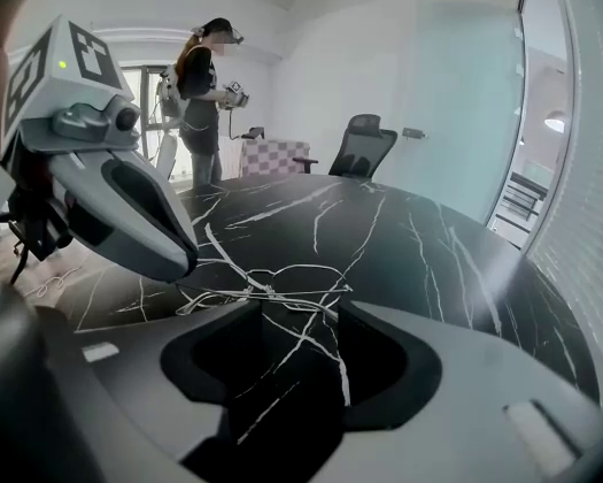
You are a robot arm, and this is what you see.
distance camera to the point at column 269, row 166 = 1.34 metres
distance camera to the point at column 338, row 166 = 1.45 metres
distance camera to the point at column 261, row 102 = 2.32 metres
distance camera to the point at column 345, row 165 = 1.40 metres
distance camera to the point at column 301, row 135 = 2.09 metres
